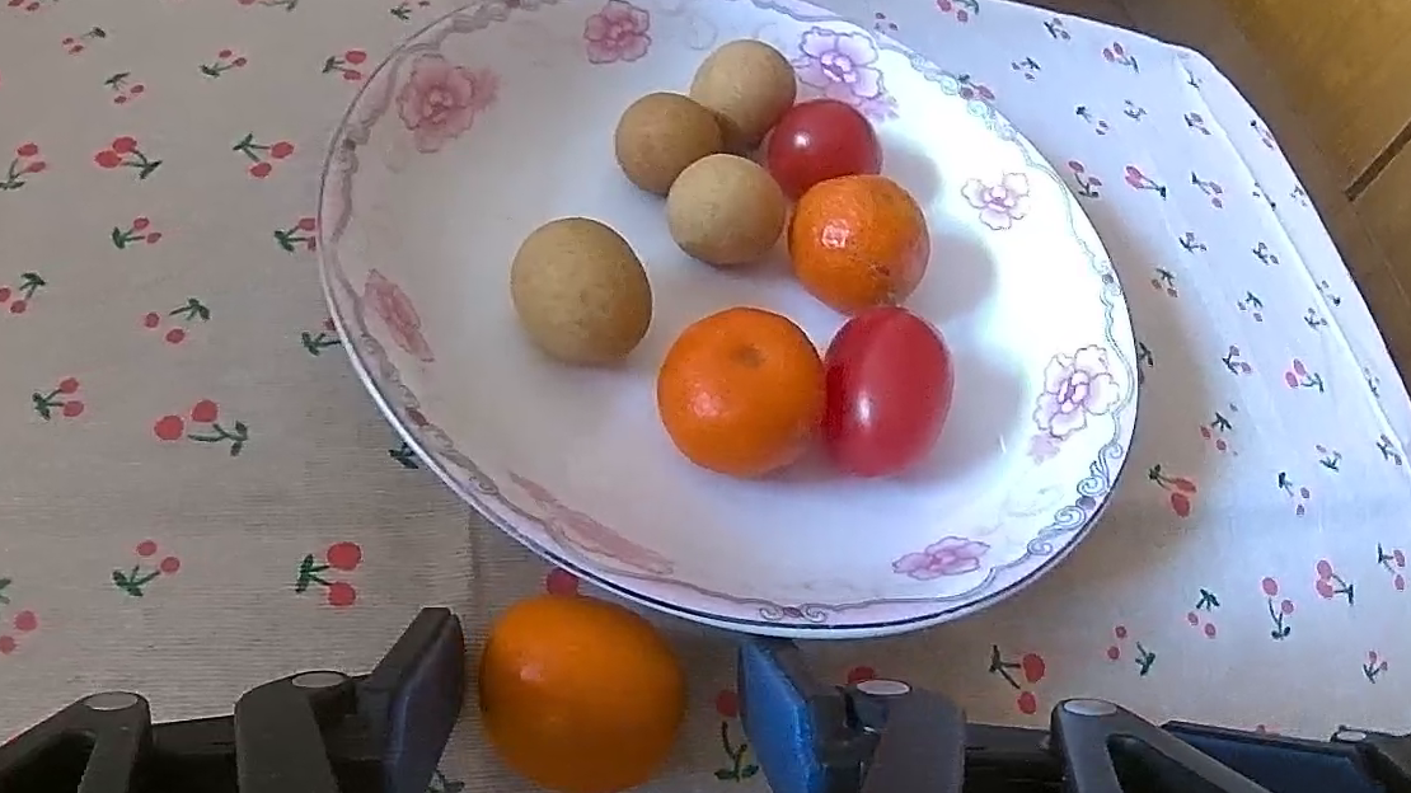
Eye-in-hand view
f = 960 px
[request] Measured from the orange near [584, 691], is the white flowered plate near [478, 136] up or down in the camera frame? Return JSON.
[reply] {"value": "up"}
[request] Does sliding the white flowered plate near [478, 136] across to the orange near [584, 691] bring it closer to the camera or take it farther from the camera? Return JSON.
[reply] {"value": "closer"}
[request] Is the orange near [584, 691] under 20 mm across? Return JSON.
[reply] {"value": false}
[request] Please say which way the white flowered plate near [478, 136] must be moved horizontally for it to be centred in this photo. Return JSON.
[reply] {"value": "right"}
